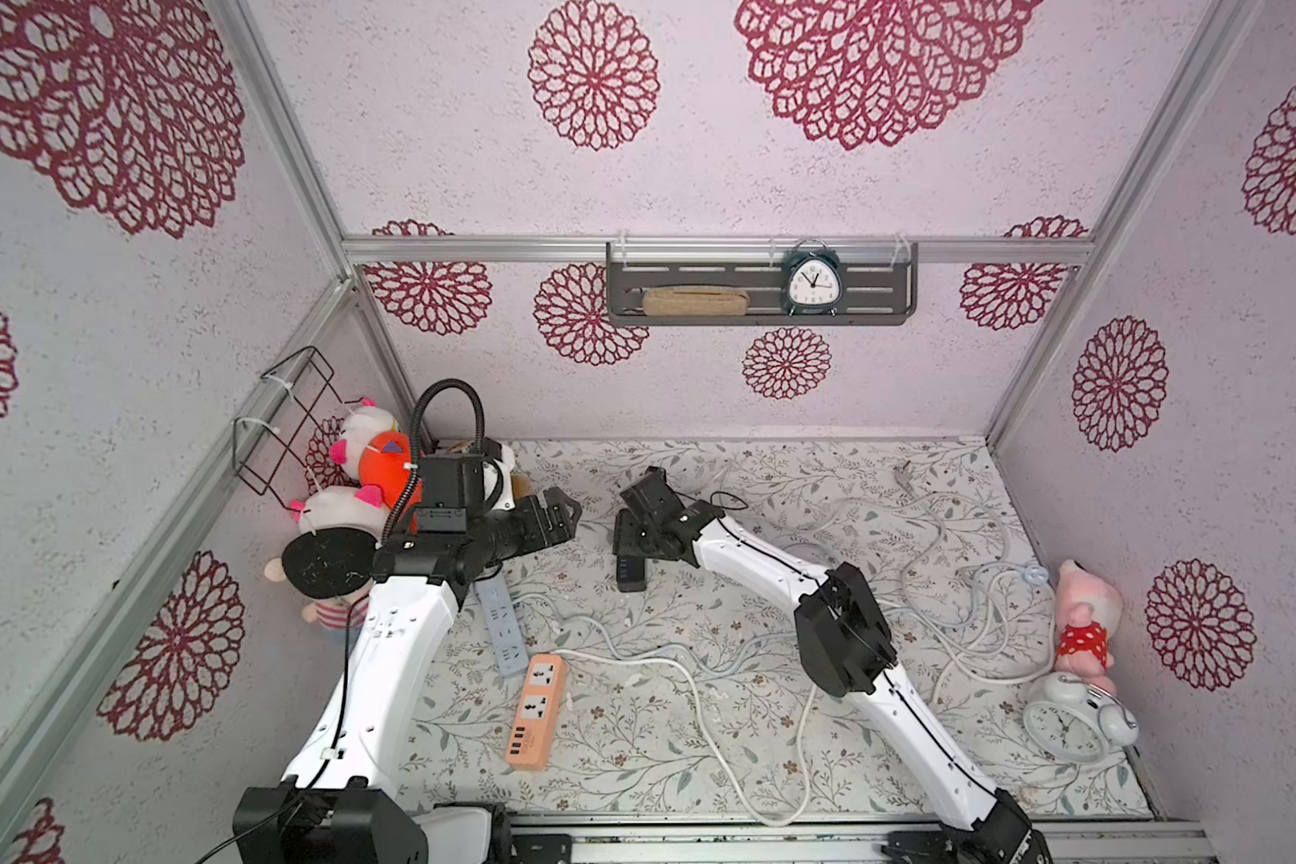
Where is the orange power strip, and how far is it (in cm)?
(531, 737), 83.0 cm
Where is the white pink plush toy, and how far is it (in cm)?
(366, 423), 97.1 cm
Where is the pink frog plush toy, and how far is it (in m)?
(1089, 606), 0.888 m
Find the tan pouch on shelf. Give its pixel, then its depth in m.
(661, 300), 0.901 m
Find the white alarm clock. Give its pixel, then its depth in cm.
(1069, 720), 78.7 cm
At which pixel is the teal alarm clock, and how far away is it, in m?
(812, 281), 0.915 m
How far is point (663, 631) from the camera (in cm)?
97.3
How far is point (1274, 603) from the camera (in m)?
0.691
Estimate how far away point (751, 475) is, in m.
1.187
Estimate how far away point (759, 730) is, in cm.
87.1
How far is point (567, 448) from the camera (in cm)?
123.7
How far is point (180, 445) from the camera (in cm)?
67.3
